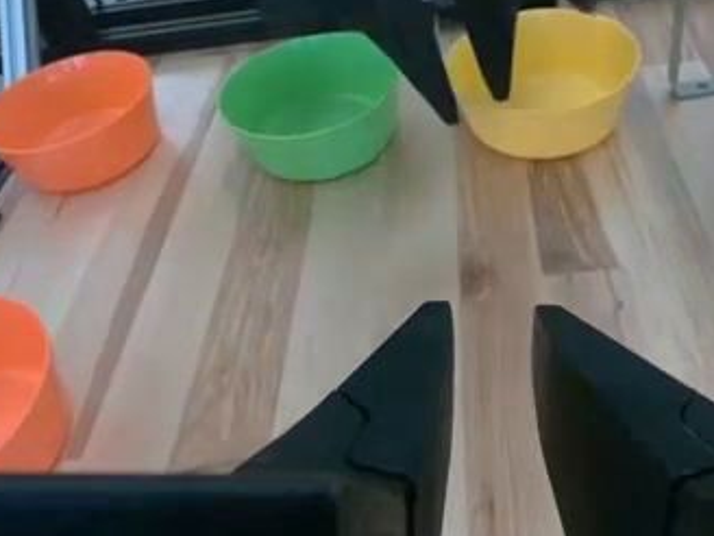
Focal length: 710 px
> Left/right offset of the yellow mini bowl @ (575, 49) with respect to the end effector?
Right: 0.087 m
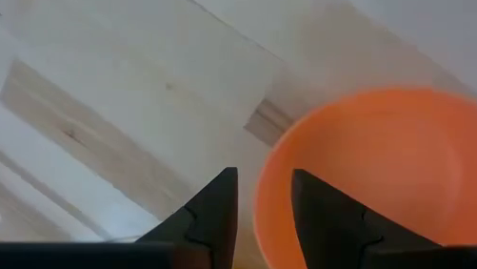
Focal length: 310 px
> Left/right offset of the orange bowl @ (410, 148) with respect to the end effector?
Right: 0.082 m
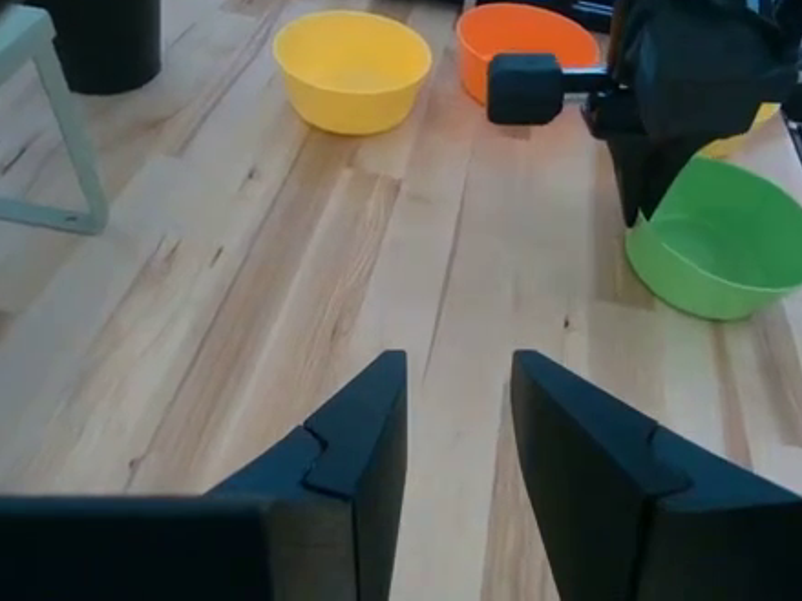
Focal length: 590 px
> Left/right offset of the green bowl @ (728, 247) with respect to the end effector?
Right: 0.210 m
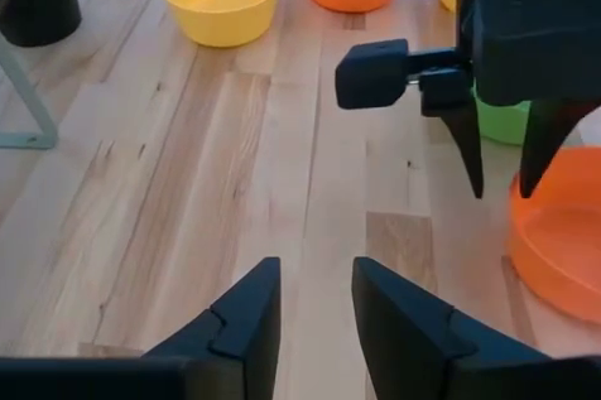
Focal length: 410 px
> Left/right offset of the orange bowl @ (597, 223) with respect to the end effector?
Right: 0.210 m
